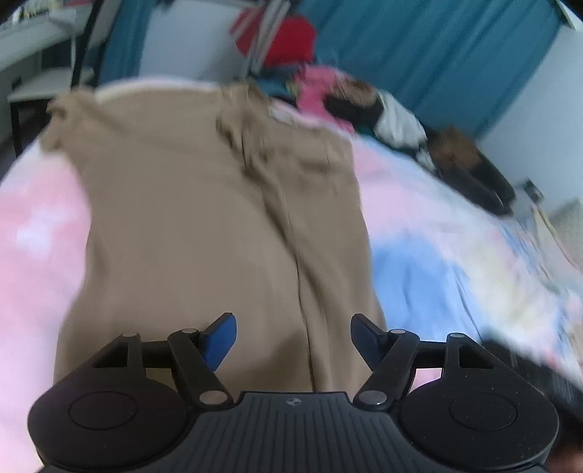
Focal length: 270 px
Q: depth check: point (x=219, y=43) beyond point (x=413, y=317)? True or false?
A: true
Q: Is distance camera to point (x=241, y=156) smaller than 30 in? True or false?
A: true
Q: What distance separates point (x=186, y=161) from the camera?
A: 11.5 in.
Q: How do point (x=419, y=468) and point (x=263, y=267) compare, which is closer to the camera?
A: That would be point (x=419, y=468).
Q: What's the depth to point (x=325, y=90)?
A: Looks like 44.0 in.
Q: Please determine how far apart point (x=419, y=468) and point (x=186, y=161) are.
A: Somewhere around 13.2 in.
Q: Determine the distance from point (x=241, y=156) to point (x=325, y=90).
A: Straight line: 40.9 in.
